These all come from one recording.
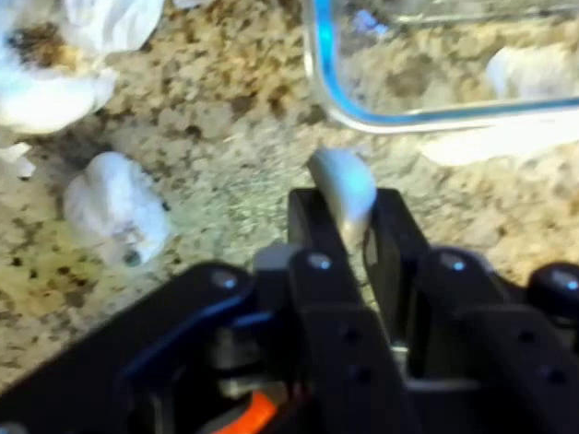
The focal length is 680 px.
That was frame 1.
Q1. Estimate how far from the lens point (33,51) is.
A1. Approximately 9.7 inches

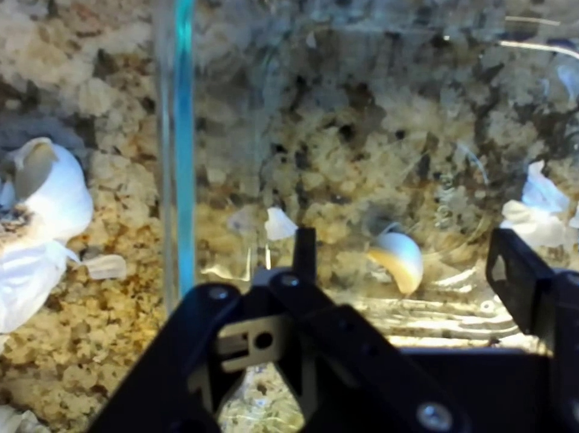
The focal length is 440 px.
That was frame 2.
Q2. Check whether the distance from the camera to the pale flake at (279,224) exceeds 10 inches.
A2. No

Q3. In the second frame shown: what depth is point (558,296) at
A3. Approximately 4.3 inches

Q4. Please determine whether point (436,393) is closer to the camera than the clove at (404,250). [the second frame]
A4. Yes

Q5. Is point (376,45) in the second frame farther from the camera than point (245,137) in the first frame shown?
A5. No

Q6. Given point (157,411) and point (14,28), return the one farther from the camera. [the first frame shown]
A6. Point (14,28)

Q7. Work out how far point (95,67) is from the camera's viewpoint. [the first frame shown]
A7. Approximately 10.3 inches

